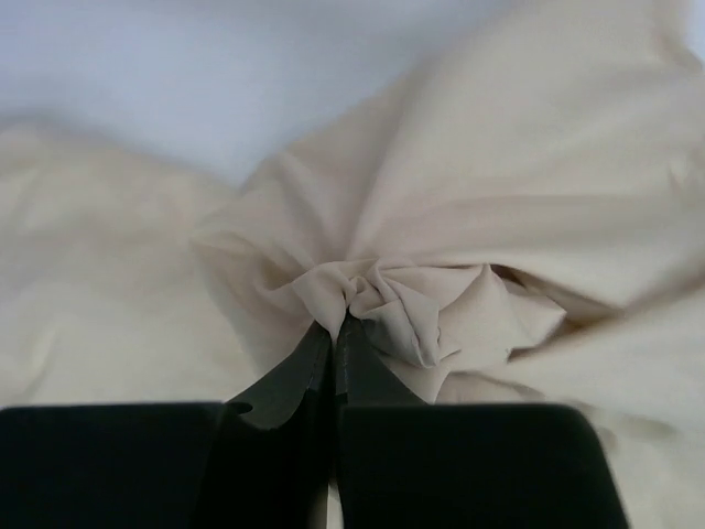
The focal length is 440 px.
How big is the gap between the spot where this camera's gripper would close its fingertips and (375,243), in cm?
4.2

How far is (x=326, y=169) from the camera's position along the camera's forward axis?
21.9cm

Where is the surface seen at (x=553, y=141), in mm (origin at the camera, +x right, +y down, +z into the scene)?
(81, -52, 177)

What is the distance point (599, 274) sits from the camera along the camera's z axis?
0.173 m

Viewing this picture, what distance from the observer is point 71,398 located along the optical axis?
30.2 centimetres

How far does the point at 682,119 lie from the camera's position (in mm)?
174

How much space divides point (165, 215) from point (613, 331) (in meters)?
0.263

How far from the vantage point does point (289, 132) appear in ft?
0.924

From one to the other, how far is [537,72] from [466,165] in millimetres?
49

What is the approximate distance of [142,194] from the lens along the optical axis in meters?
0.289

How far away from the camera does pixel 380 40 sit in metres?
0.270

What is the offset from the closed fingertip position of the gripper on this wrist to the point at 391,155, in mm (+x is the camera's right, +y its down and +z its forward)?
(21, -66, 32)

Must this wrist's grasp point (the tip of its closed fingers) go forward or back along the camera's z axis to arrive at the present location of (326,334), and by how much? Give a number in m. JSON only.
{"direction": "back", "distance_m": 0.026}

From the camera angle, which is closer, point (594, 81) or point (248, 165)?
point (594, 81)

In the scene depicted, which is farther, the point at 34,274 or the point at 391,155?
the point at 34,274

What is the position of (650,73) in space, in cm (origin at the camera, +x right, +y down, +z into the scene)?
(12.0, -7.9, 17.4)

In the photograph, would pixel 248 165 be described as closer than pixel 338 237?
No

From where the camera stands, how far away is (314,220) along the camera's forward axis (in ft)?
0.656

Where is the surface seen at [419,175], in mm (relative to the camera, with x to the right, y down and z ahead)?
(26, -38, 179)

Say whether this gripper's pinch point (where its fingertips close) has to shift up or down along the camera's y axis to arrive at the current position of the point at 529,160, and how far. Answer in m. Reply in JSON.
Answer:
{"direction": "up", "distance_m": 0.063}

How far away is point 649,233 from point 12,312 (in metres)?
0.390

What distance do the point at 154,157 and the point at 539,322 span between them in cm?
26.0

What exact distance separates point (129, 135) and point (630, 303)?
0.311 metres

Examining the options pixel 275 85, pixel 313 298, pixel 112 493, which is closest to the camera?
pixel 112 493

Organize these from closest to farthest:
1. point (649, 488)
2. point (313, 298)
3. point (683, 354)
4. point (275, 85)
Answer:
point (313, 298) → point (683, 354) → point (649, 488) → point (275, 85)

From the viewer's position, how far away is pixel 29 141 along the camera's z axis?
0.297 m

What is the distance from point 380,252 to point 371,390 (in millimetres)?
97
